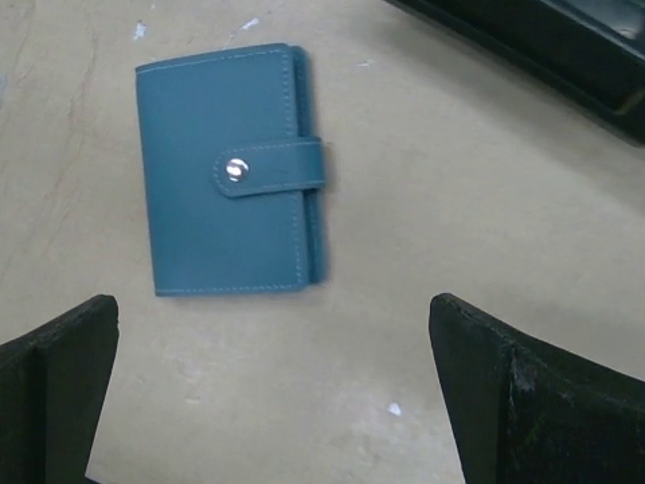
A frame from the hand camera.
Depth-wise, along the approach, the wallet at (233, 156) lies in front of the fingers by 3.5 in.
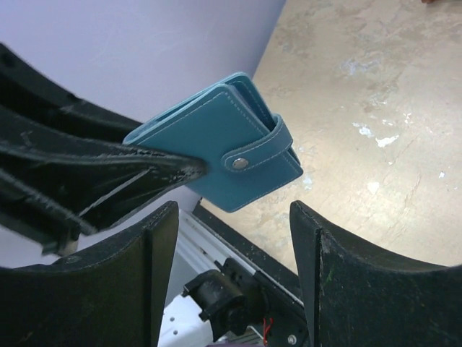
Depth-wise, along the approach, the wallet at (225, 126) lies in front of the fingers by 1.5 in.
